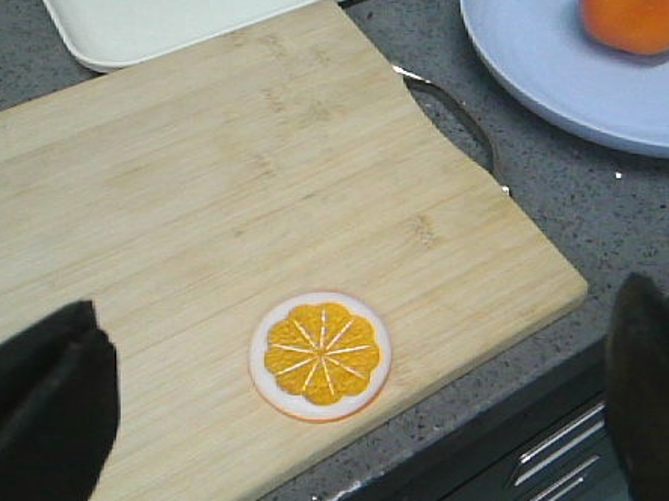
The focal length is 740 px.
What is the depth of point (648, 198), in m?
0.38
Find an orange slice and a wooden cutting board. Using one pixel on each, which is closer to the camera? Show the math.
Orange slice: at (320, 362), depth ≈ 30.4 cm
Wooden cutting board: at (233, 174), depth ≈ 36.7 cm
Compare the depths: 30.4 < 36.7
Closer to the camera: orange slice
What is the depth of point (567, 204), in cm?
37.8
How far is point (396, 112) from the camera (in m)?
0.40
